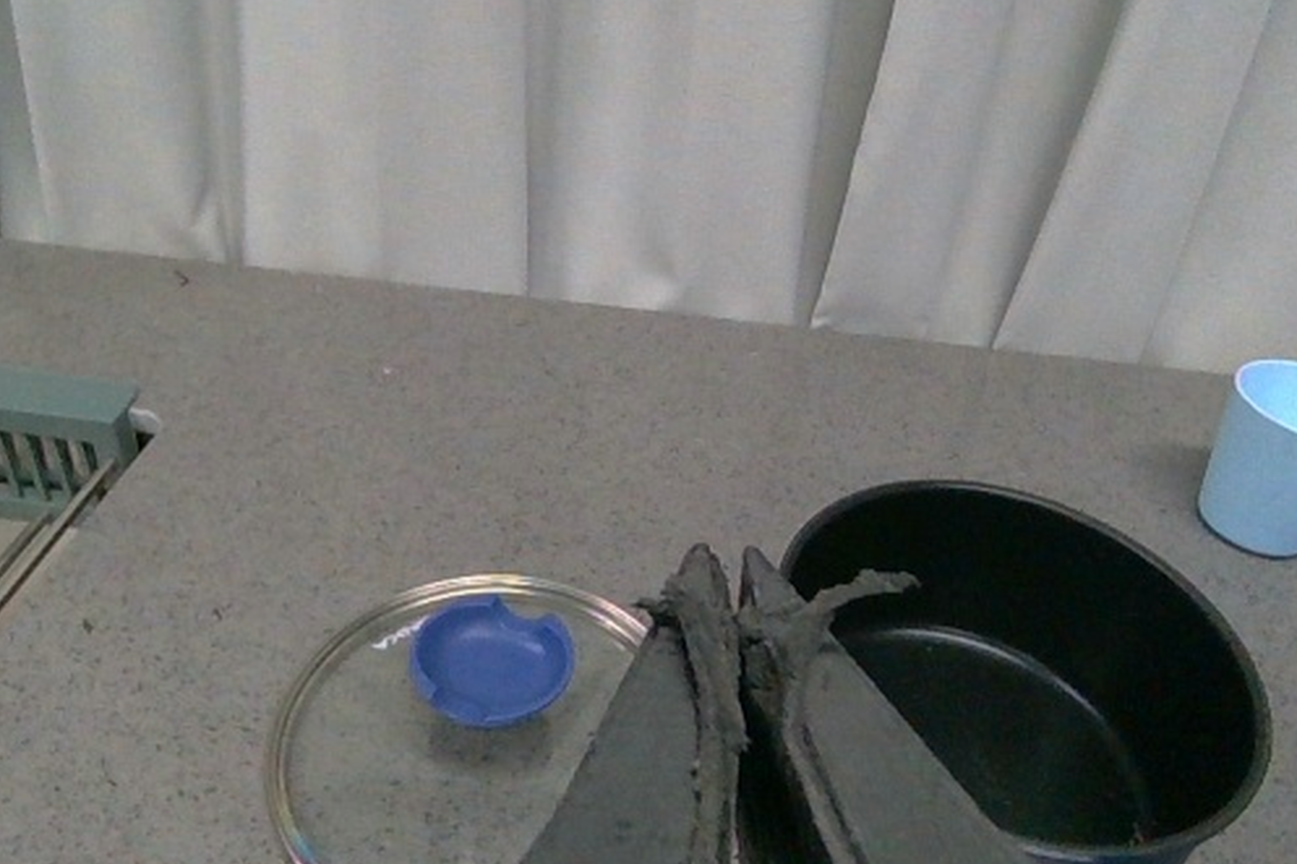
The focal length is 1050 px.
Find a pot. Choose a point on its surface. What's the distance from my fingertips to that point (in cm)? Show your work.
Where the fingertips would meet: pixel (720, 583), depth ≈ 10.2 cm
Pot: pixel (1081, 690), depth ≈ 43.9 cm
Ahead = object depth - fingertip depth = 43.9 - 10.2 = 33.7 cm
Right of the fingertips ≈ 18.8 cm
Down from the fingertips ≈ 10.7 cm
Straight-line distance = sqrt(ahead^2 + right^2 + down^2) = sqrt(33.7^2 + 18.8^2 + 10.7^2) = 40.0 cm
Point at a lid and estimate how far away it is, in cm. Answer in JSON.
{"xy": [403, 807], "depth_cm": 38.5}
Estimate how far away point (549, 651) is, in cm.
39.1
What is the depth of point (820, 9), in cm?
58.9
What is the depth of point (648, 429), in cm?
60.4
